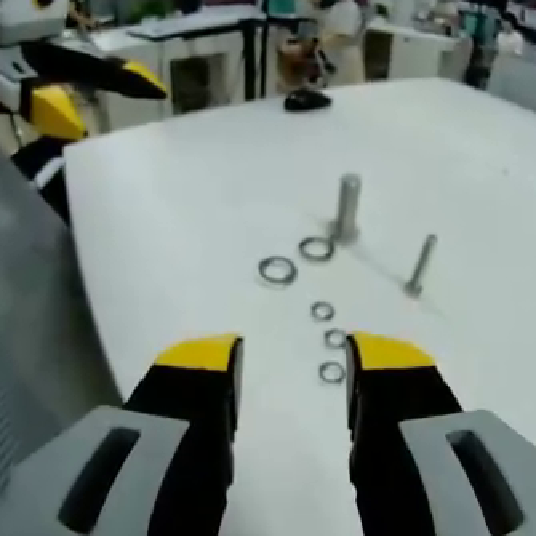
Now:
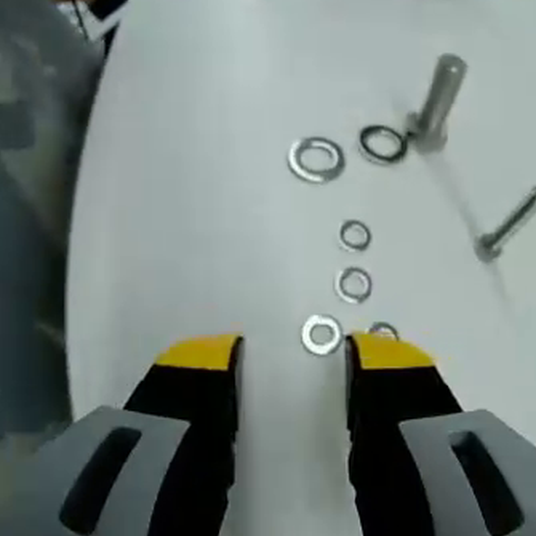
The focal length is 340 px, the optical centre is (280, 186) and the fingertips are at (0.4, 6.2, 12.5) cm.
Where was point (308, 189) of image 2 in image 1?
[278, 292]
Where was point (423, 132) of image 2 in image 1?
[341, 232]
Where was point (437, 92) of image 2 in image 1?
[344, 202]
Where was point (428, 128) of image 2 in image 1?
[344, 228]
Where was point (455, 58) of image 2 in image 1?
[352, 175]
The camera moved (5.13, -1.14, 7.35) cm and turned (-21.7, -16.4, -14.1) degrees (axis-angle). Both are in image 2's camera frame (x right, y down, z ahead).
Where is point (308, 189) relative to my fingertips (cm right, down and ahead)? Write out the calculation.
Match in image 1: (278, 292)
Lens distortion: small
Without the rotation = (278, 292) rotated by (21.7, 16.4, 14.1) degrees = (366, 170)
Shift in x = 366 - 308 = 58 px
Pixels from centre = 366 - 280 = 86 px
Depth = (focal length * move right - pixels from centre * move ahead) / shift = (340 * 5.13 - 86 * 7.35) / 58 = (1744.2 - 632.1) / 58 = 1112.1 / 58 = 19.2 cm
Right of the camera = (x - centre x) * depth / focal length = (308 - 280) * 19.2 / 340 = 1.6 cm
Down from the camera = (y - centre y) * depth / focal length = (189 - 186) * 19.2 / 340 = 0.2 cm
From the fingertips = (right, down, depth) - fingertips = (1.6, 0.2, 19.2) - (0.4, 6.2, 12.5) = (1.2, -6.0, 6.7) cm
Would closing now pinch that exact spot? no
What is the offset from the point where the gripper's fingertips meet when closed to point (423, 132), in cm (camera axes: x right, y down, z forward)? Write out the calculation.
Match in image 1: (341, 232)
Lens distortion: too large to triangulate
Estimated depth ≈ 21.3 cm
Right of the camera ≈ 9.6 cm
Down from the camera ≈ -3.7 cm
From the fingertips = (right, down, depth) - fingertips = (9.6, -3.7, 21.3) - (0.4, 6.2, 12.5) = (9.2, -9.9, 8.8) cm
Would closing now pinch that exact spot? no
